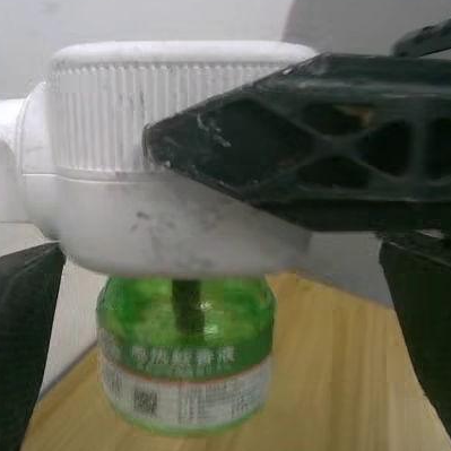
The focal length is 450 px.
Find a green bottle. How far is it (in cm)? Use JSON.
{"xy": [185, 344], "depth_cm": 8.9}
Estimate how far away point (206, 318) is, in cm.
8.8
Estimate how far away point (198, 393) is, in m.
0.09
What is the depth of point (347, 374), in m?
0.39
